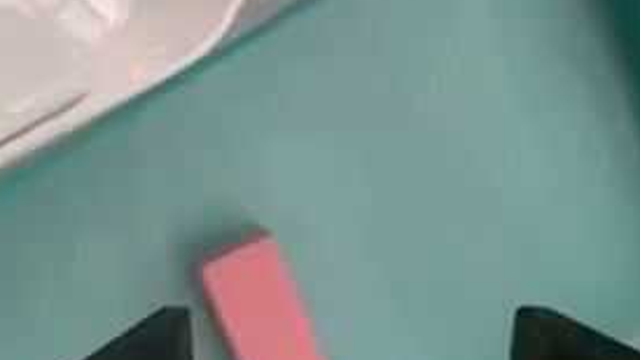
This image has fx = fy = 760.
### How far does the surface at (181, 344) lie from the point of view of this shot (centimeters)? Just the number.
10.1

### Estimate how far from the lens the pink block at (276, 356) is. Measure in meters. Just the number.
0.225

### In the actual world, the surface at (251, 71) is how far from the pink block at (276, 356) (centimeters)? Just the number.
8.5

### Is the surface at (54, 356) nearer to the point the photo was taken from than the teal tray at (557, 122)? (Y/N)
Y.

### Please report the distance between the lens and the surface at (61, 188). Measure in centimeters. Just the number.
20.8

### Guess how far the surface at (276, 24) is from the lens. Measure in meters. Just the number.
0.223

